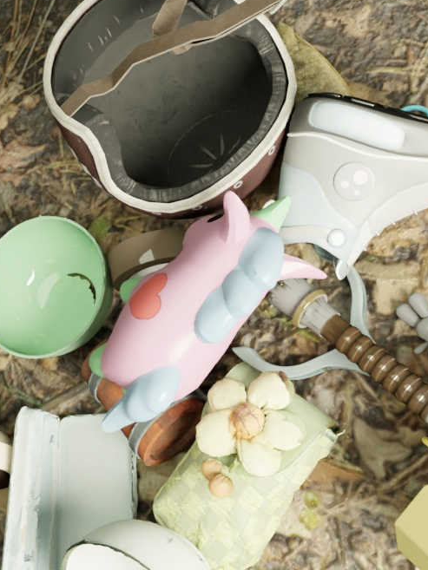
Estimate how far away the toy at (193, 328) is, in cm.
67.6
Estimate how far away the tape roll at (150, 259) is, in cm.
79.5
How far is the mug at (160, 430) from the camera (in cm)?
77.7
